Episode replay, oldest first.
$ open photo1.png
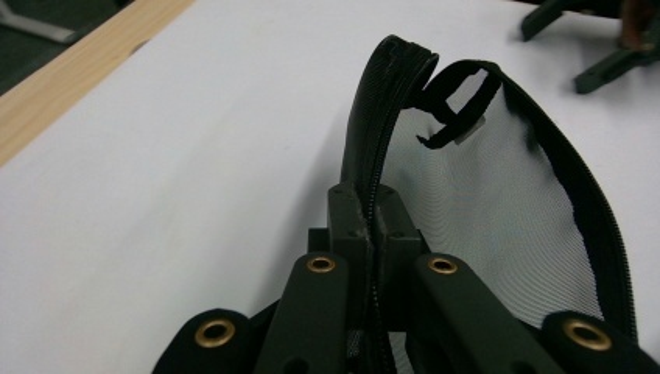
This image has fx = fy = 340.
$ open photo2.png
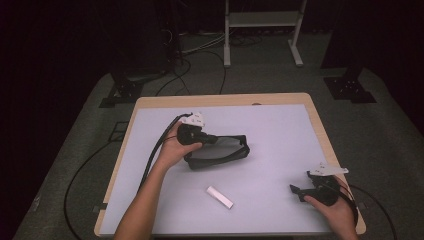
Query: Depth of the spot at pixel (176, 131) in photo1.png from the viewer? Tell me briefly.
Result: 25.9 cm from the camera.
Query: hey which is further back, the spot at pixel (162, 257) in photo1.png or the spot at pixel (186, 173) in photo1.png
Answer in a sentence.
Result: The spot at pixel (186, 173) in photo1.png is further away.
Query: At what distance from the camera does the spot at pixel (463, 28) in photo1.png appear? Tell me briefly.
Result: Around 34.8 cm.
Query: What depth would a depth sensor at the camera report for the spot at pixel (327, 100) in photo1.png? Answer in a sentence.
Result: It's about 28.1 cm away.
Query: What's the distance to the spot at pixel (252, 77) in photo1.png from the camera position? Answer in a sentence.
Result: The camera is 29.7 cm from the spot at pixel (252, 77) in photo1.png.
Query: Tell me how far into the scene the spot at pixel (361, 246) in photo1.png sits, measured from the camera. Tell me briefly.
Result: Maybe 8.1 cm.
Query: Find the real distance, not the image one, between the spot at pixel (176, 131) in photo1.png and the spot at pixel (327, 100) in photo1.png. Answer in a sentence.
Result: It's about 12.2 cm.
